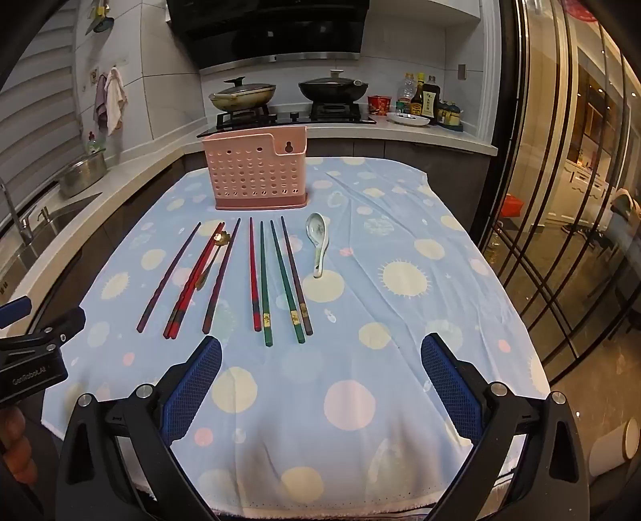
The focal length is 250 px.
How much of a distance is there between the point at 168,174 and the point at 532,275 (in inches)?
56.25

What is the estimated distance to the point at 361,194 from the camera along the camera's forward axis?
0.492 meters

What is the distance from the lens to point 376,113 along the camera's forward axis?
109.7cm

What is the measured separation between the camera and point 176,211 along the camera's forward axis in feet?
1.526

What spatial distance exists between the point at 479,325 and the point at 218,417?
0.299m

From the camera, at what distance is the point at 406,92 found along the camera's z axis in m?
1.066

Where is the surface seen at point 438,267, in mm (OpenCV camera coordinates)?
(166, -3, 330)

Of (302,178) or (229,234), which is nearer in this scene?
(229,234)

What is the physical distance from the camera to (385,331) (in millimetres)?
253

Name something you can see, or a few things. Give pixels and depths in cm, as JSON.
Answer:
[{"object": "pink holder", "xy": [257, 178], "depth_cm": 41.2}]

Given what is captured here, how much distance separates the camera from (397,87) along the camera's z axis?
110.4cm

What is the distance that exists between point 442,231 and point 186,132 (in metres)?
1.254

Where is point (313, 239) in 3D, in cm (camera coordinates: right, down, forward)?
(-1.3, -4.5, 37.6)

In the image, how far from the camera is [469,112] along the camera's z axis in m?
0.896

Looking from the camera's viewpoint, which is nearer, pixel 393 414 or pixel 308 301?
pixel 393 414

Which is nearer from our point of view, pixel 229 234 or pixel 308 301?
pixel 308 301

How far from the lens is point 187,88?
2.975 feet

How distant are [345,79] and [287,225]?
35.42 inches
